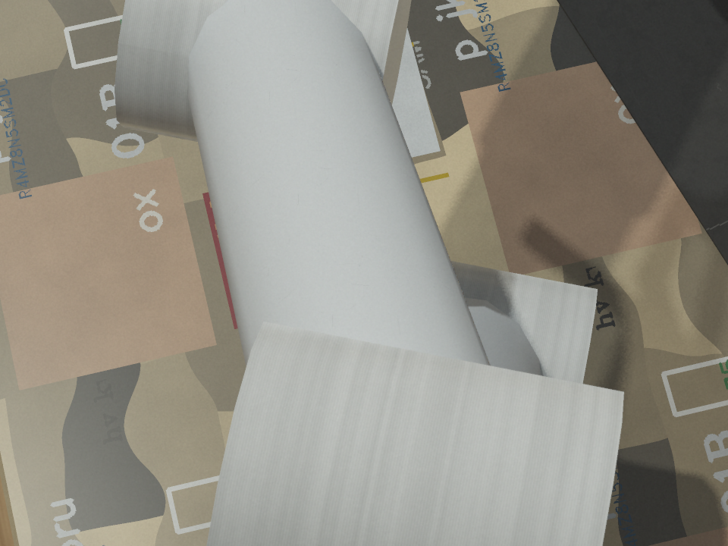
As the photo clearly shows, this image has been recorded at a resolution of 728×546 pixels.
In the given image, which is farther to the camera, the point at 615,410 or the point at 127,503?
the point at 127,503

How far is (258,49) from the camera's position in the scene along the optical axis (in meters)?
0.69

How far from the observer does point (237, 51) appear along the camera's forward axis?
0.69m

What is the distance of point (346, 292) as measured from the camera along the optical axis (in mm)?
566

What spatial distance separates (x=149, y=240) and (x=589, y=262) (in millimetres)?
173

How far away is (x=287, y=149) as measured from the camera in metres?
0.63

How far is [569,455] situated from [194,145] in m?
0.51

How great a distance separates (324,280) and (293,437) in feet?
0.25

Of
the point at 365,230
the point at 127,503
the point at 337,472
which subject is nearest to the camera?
the point at 337,472

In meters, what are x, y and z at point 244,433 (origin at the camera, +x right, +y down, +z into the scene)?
(-0.024, 0.032, 0.504)

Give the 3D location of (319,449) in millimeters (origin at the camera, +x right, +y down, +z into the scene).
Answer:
(-9, 36, 503)

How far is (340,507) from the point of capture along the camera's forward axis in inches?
19.65

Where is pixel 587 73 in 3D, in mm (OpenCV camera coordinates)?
(90, -80, 1003)

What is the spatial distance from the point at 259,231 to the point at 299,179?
18 millimetres

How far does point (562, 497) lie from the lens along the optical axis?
0.50 meters

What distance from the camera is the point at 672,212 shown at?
0.98 m

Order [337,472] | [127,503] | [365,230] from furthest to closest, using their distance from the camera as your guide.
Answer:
[127,503] > [365,230] > [337,472]

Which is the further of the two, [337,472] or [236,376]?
[236,376]

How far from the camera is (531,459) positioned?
0.50 meters

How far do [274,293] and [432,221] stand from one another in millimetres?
55

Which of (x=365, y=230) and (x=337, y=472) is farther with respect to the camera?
(x=365, y=230)

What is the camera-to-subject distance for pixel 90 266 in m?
0.98

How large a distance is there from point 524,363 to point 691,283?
0.947 ft
